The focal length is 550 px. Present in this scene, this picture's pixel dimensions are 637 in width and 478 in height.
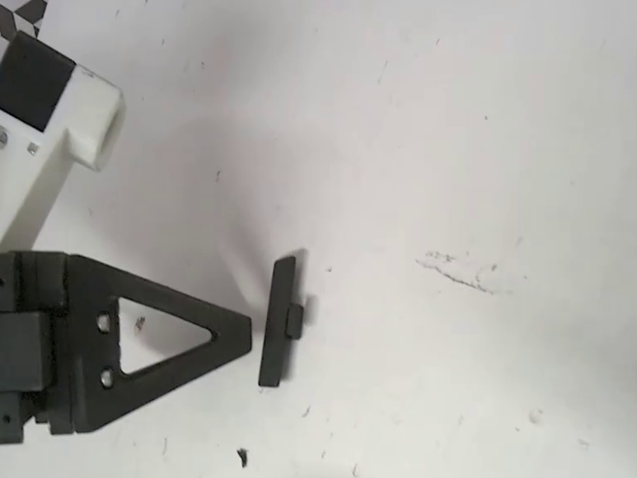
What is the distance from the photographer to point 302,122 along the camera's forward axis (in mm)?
274

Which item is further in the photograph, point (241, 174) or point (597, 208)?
point (241, 174)

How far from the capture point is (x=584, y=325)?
0.588 feet

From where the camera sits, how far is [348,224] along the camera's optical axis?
9.44 inches

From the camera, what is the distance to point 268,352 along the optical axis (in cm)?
23.8

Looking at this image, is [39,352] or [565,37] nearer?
[39,352]

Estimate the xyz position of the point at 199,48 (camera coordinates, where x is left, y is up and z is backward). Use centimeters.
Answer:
(7.3, 10.2, -34.3)

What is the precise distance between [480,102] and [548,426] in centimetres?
11.1

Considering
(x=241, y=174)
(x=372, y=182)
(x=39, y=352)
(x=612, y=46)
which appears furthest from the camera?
(x=241, y=174)

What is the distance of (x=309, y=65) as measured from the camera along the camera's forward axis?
28.3 cm

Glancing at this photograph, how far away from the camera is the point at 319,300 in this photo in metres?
0.236

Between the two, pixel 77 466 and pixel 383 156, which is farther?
pixel 77 466

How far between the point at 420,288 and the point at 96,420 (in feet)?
0.419

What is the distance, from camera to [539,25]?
222 mm

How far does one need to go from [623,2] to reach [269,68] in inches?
5.99

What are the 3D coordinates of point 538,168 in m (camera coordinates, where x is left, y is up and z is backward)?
(-0.070, 0.019, -0.204)

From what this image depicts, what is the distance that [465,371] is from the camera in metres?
0.193

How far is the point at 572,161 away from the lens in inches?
7.81

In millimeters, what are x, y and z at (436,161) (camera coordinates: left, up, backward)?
(-42, 25, -226)

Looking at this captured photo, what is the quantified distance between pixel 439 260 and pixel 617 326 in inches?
2.33

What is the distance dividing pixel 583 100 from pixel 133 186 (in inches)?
9.56

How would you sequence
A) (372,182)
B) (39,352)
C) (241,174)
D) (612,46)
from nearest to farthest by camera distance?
(39,352) → (612,46) → (372,182) → (241,174)

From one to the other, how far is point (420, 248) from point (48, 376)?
0.143 meters
